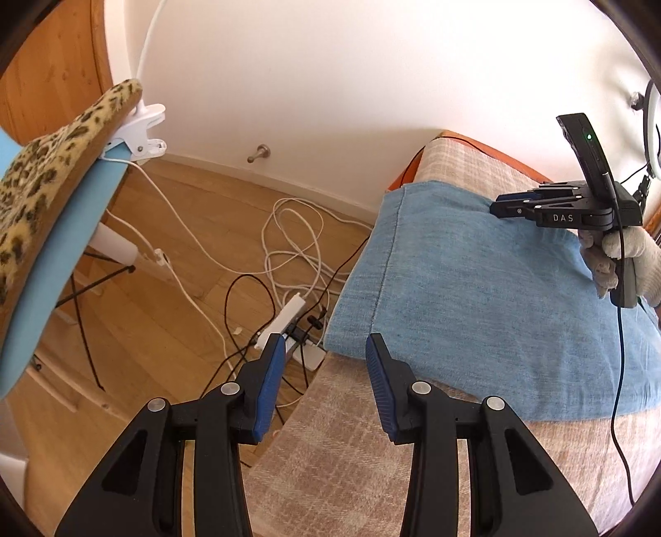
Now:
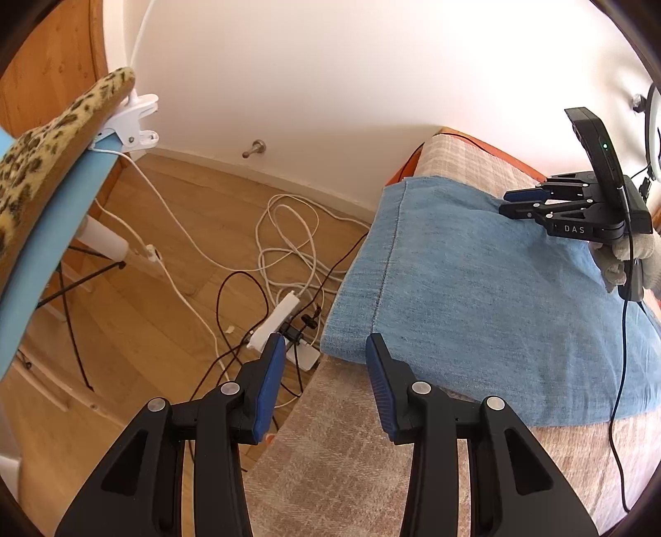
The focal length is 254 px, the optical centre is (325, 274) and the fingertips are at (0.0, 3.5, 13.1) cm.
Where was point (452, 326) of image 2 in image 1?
[446, 324]
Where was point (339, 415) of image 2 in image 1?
[341, 406]
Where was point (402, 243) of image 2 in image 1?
[400, 247]
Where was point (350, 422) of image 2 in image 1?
[351, 413]
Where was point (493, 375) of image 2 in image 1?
[485, 370]
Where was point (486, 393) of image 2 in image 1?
[479, 388]
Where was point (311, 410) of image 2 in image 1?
[316, 402]
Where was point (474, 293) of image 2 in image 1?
[469, 293]
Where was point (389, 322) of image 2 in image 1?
[386, 321]
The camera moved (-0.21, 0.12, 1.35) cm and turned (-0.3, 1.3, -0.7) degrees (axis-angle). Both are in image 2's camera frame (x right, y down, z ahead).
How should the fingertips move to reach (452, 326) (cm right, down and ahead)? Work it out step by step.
In image 1: (446, 324)
Lens distortion: large, but it has little effect on this depth
Without the rotation = (446, 324) rotated by (0.3, -1.3, 0.7) degrees = (438, 324)
Disparity in x = 438 - 452 = -14 px
Pixels from centre = 438 - 325 = 113 px
Depth = (focal length * move right - pixels from centre * move ahead) / disparity = (254 * (-0.21) - 113 * 1.35) / (-14) = (-53.34 - 152.55) / (-14) = -205.89 / (-14) = 14.7 cm
Right of the camera: about 8.1 cm
Down from the camera: about 3.3 cm
From the fingertips = (right, down, depth) - fingertips = (8.1, 3.3, 14.7) - (0.0, 3.5, 13.1) = (8.1, -0.2, 1.6) cm
Between the fingers? no
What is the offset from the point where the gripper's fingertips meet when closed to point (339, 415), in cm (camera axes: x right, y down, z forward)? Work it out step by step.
In image 1: (341, 406)
Lens distortion: too large to triangulate
Depth by eye: about 12.0 cm
Right of the camera: about 0.7 cm
Down from the camera: about 7.4 cm
From the fingertips = (right, down, depth) - fingertips = (0.7, 7.4, 12.0) - (0.0, 3.5, 13.1) = (0.7, 3.9, -1.1) cm
Between the fingers? no
